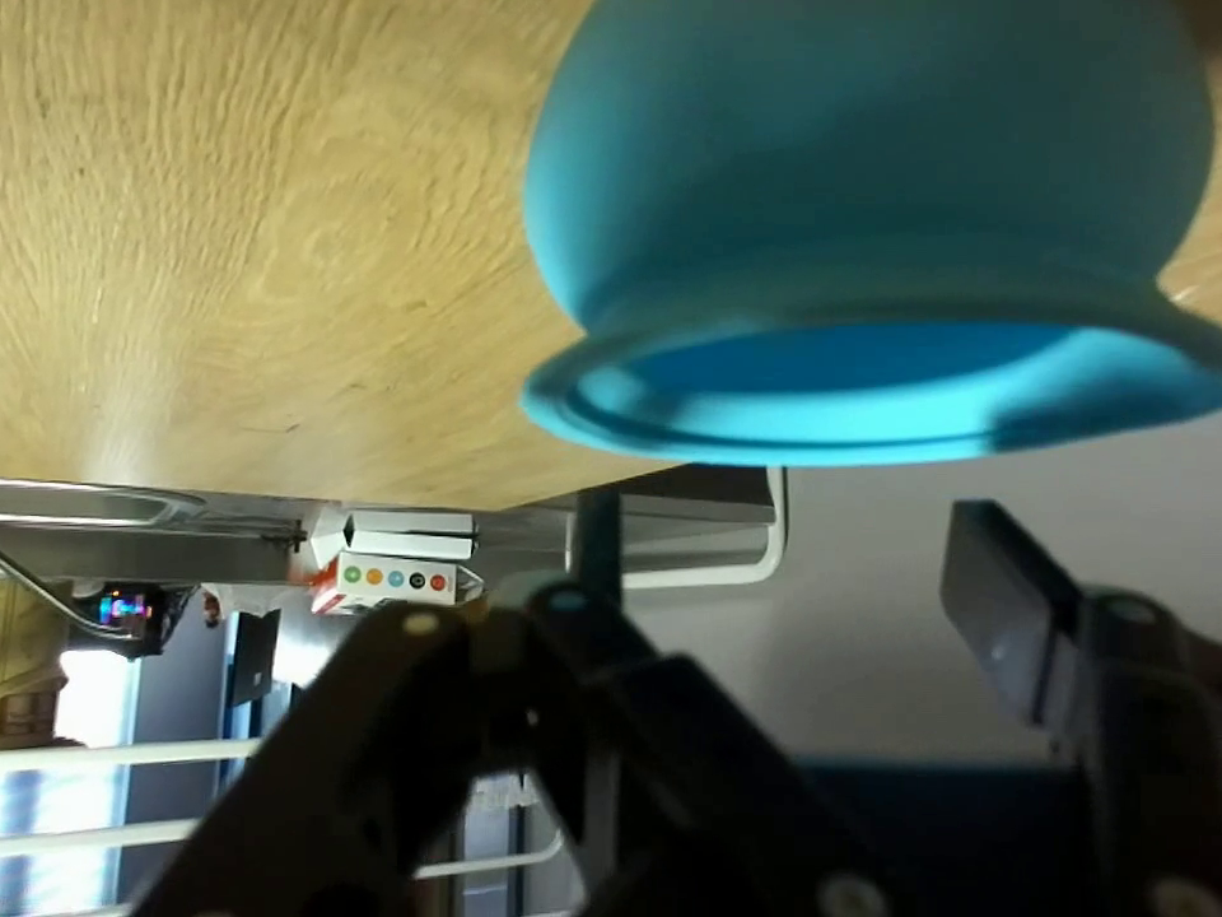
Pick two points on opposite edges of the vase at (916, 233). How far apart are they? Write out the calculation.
Physical size ≈ 8.8 cm
Opposite edges: (526, 233), (1186, 233)
Size in the image = 1186 − 526 = 660 px
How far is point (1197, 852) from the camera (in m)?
0.07
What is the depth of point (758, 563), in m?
1.11
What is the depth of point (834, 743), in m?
1.00
